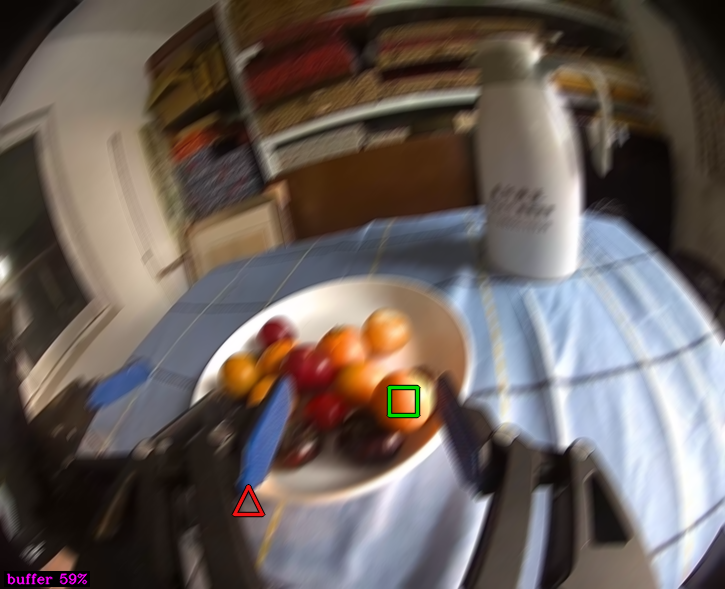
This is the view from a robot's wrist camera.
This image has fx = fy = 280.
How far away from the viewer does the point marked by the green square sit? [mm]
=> About 154 mm
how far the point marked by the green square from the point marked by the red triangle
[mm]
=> About 147 mm
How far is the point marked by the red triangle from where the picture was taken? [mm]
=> About 164 mm
